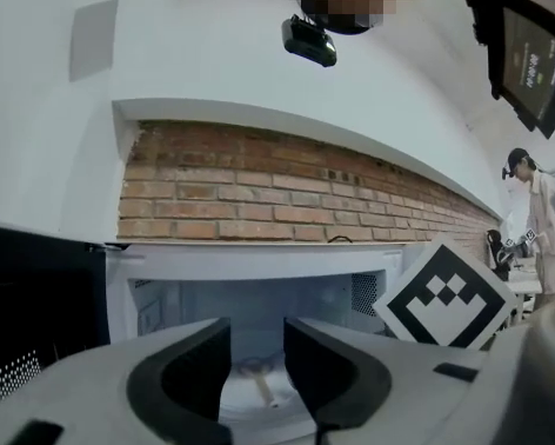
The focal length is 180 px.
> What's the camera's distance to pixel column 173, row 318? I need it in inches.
I'd say 12.0 inches.
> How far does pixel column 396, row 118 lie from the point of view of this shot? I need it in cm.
The depth is 71.9 centimetres.
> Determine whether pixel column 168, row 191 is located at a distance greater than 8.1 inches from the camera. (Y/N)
Y
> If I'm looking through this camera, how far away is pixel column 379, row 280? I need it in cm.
I'd estimate 20.6 centimetres.
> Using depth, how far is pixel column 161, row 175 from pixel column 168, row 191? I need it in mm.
Somewhere around 58 millimetres.
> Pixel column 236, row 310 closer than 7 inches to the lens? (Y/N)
N
